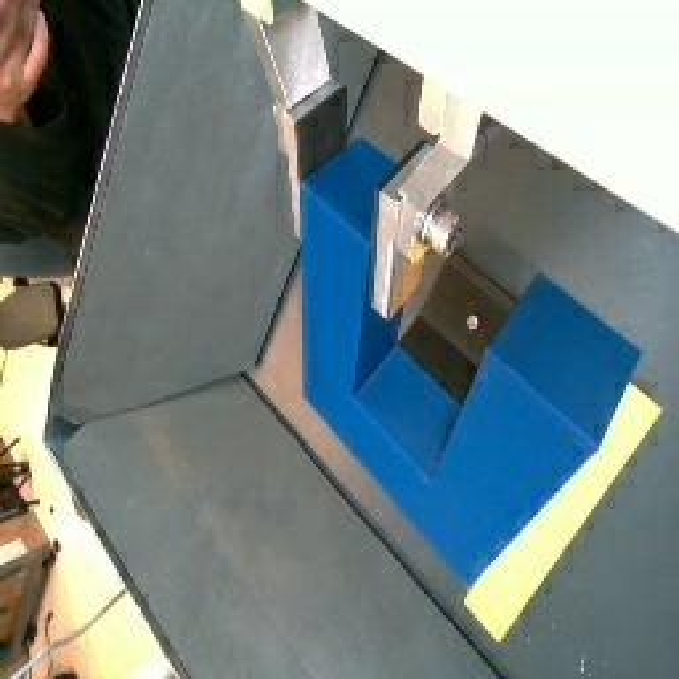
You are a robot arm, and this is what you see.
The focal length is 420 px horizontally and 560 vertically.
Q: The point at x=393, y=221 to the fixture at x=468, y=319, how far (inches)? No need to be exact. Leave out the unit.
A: 12
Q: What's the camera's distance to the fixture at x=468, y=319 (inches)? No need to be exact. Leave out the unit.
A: 15
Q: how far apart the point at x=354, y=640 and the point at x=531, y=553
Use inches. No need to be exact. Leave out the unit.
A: 7
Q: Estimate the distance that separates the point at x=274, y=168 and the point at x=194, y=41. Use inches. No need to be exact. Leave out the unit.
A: 5
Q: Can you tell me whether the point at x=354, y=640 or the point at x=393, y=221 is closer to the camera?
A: point at x=393, y=221
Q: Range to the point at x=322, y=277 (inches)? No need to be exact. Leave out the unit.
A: 6
